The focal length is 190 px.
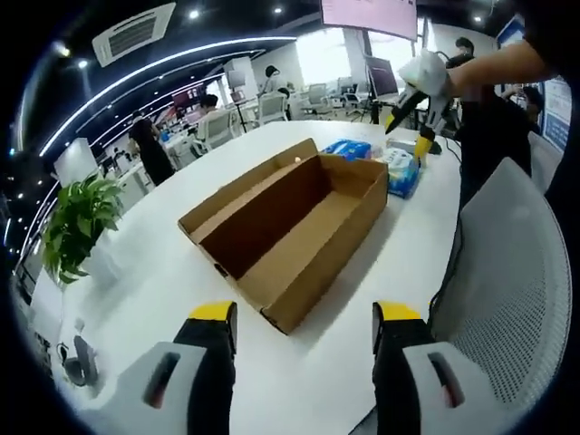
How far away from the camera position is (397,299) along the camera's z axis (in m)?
0.22

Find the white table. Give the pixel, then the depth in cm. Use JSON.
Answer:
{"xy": [163, 263], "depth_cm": 36.1}

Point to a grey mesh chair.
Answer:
[517, 299]

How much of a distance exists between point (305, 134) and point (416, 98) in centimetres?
59.9

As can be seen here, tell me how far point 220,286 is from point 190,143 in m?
3.00

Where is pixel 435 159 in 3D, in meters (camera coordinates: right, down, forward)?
(0.409, -0.187, 0.457)

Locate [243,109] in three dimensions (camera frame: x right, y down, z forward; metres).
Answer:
(-1.210, -2.323, 3.385)

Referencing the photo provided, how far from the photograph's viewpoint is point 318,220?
36.0 cm

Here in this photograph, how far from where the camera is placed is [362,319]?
0.21 metres

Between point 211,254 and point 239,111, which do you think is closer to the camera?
point 211,254

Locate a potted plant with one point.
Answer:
(77, 222)

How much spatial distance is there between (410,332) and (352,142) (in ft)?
1.58

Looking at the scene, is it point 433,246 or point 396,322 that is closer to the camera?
point 396,322

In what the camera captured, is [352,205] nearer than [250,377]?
No

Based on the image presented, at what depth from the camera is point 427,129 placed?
249 millimetres

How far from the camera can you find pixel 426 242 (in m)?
0.27

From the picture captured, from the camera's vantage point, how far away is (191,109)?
8.166 feet

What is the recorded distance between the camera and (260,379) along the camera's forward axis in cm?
17.2

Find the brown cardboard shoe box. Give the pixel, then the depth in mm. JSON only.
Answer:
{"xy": [291, 227], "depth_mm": 362}

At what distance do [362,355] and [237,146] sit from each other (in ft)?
3.27

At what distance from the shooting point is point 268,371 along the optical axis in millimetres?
180
